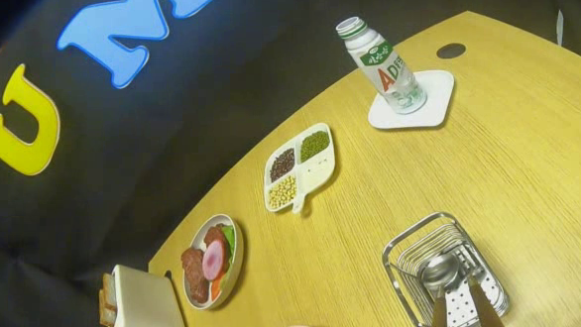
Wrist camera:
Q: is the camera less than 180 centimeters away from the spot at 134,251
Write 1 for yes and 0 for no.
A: 1
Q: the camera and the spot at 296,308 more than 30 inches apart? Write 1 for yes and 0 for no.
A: 0
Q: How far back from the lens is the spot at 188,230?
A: 84.4 centimeters
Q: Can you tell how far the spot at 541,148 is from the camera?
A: 29.7 centimeters
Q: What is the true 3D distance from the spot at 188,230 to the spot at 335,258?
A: 54.6 centimeters
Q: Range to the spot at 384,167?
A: 45.7 centimeters
